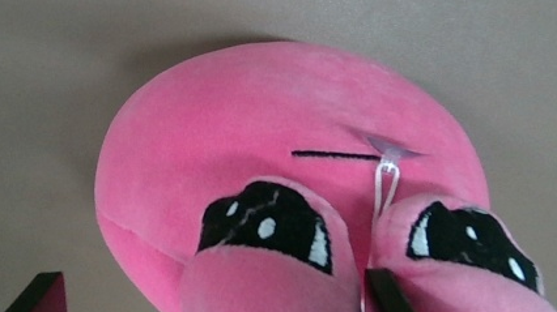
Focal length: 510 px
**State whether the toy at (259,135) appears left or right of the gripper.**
right

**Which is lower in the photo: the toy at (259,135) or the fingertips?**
the fingertips

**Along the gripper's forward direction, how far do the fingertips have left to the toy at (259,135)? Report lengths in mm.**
27 mm

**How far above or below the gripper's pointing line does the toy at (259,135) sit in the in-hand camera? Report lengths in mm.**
up by 43 mm

